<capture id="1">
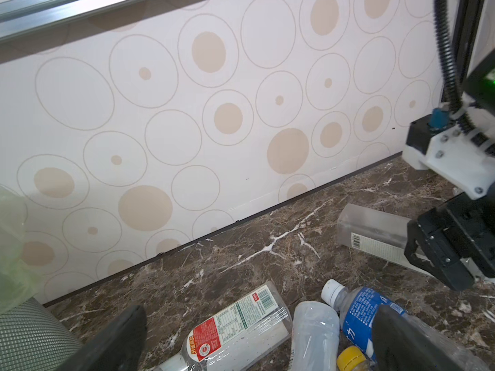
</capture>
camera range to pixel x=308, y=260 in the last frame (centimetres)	39
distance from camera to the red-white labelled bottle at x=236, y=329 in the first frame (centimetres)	28
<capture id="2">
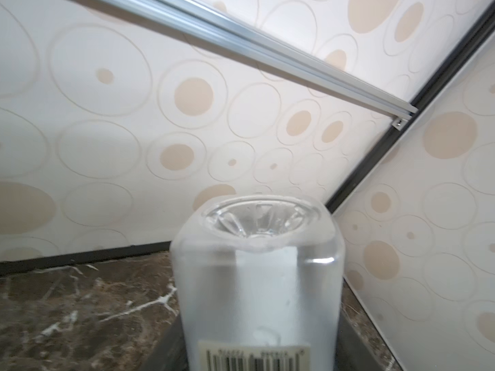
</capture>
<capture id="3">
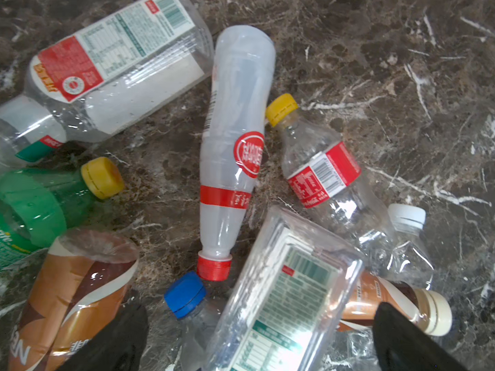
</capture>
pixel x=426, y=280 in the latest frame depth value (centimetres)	20
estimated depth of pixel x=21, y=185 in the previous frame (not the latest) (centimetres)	34
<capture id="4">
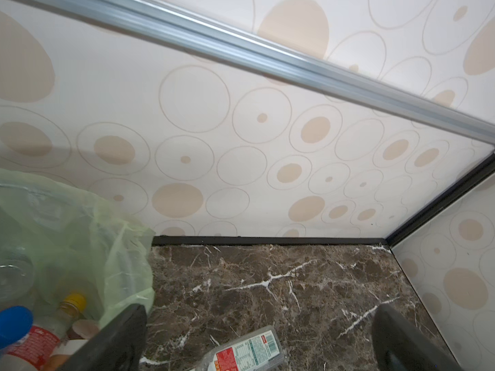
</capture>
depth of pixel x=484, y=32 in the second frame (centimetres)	45
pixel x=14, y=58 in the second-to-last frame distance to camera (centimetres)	23
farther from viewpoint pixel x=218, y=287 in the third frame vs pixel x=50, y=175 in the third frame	pixel x=218, y=287 in the third frame
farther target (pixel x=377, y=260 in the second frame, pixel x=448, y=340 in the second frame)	pixel x=377, y=260 in the second frame
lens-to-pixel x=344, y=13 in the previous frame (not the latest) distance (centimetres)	27
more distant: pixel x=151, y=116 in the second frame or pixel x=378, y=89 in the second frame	pixel x=378, y=89 in the second frame
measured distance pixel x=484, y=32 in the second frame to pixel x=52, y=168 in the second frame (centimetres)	83
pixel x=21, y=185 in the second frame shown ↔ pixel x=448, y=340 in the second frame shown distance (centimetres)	89
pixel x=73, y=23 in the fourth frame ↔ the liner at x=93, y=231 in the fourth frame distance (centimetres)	22
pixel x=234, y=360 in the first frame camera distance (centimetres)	27
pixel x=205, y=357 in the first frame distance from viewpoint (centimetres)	26
